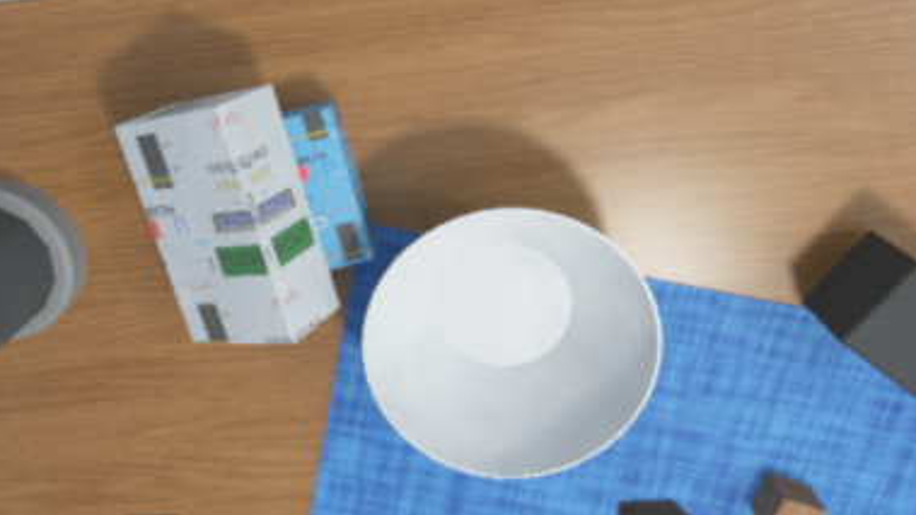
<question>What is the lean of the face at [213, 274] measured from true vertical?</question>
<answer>63 deg</answer>
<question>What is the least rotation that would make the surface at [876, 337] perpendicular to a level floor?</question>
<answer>90 deg</answer>
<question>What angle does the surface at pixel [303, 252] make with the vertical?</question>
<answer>27 deg</answer>
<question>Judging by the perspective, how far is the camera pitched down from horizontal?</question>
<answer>70 deg</answer>
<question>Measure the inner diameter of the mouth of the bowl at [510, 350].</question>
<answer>146 mm</answer>
